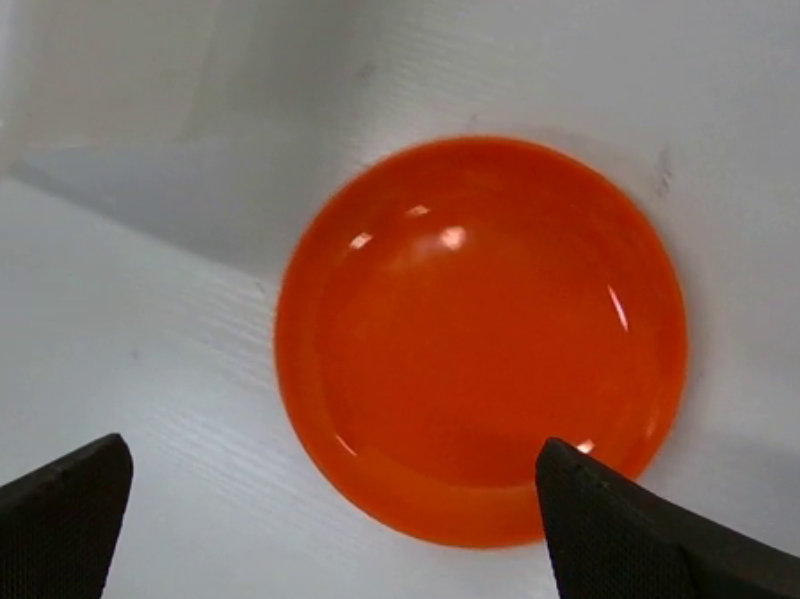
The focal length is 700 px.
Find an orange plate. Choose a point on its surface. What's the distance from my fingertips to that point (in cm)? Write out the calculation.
Where the fingertips would meet: pixel (331, 452), depth ≈ 14.9 cm
Orange plate: pixel (482, 301), depth ≈ 26.1 cm
Forward = object depth − fingertip depth = 26.1 − 14.9 = 11.2 cm
Right of the fingertips ≈ 5.2 cm
Down from the fingertips ≈ -4.2 cm
Distance = √(forward² + right² + down²) = √(11.2² + 5.2² + (-4.2)²) = 13.0 cm
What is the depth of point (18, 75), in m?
0.173
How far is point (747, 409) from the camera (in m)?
0.240
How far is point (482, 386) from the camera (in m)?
0.265
